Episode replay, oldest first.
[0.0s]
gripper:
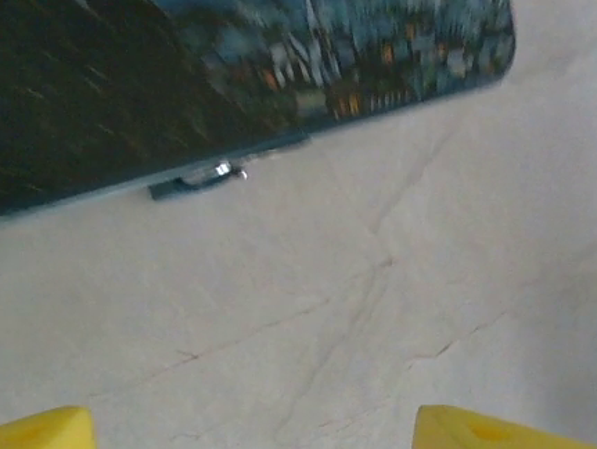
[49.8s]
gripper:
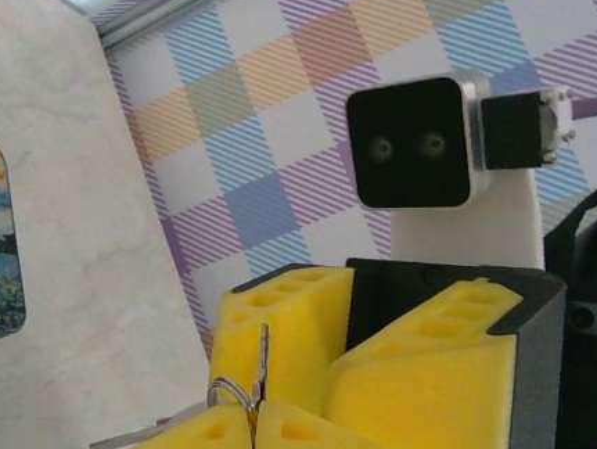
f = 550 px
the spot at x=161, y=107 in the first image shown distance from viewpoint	10.7 centimeters
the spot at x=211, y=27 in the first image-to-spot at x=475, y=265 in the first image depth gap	15.9 centimeters
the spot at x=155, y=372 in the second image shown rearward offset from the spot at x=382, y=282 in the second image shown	38.5 centimeters
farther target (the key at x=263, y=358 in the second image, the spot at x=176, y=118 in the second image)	the spot at x=176, y=118 in the second image
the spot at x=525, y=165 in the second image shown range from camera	17.3 centimeters
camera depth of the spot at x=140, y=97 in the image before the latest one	10.4 centimeters
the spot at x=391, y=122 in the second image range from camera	18.4 centimeters
